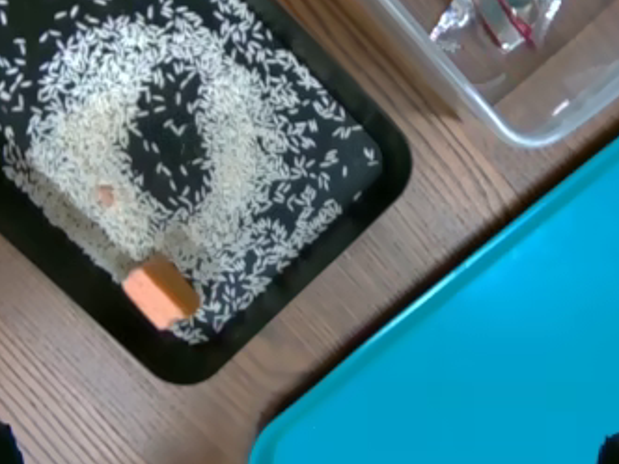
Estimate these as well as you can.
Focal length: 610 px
tool tip to the black tray at [187, 362] along axis (cm) ... 22.4
the black tray at [187, 362] offset from gripper (L/R) (cm; positive means right) ... -7.4
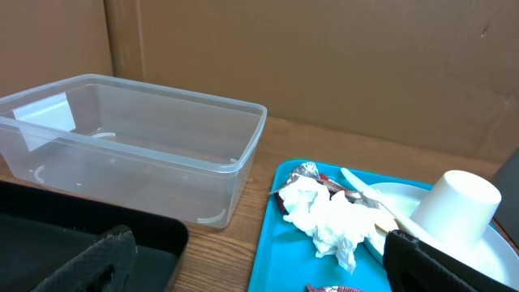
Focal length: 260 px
tool tip to the tub at [130, 138] along axis (cm) ... 35.9
the tub at [130, 138] offset from gripper (L/R) (cm; positive means right) ... -23.4
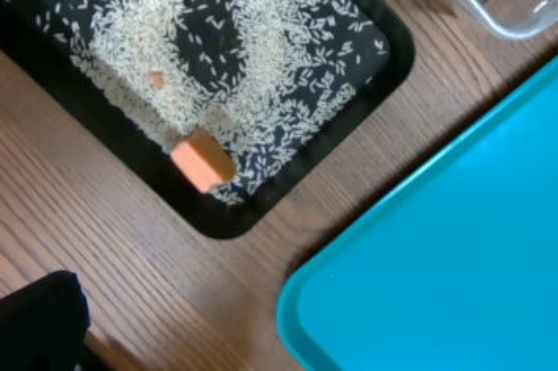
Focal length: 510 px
tool tip to the orange cube along axis (cm) ... 20.7
the orange cube offset from gripper (L/R) (cm; count right as positive) ... -7.9
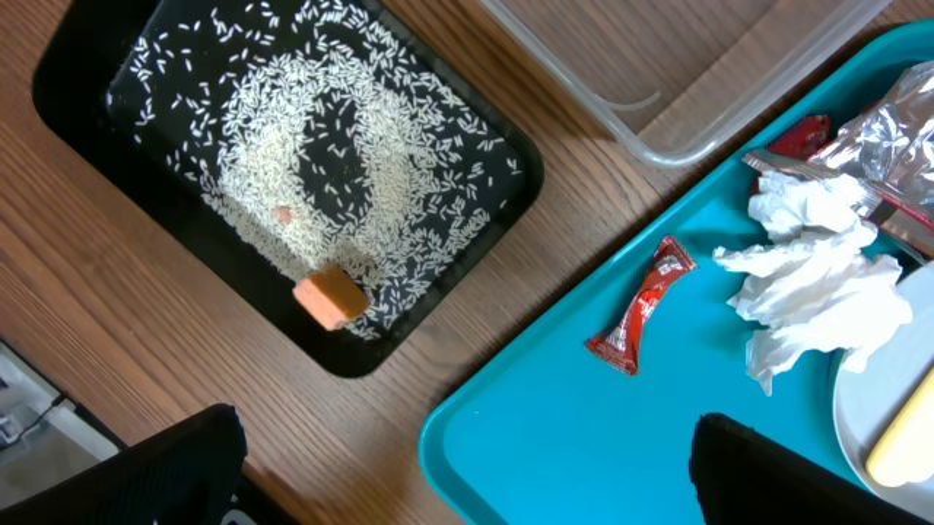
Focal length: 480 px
tool tip to the small red packet along axis (cm) ... 18.3
the small red packet offset from gripper (L/R) (cm; count right as positive) ... 10.8
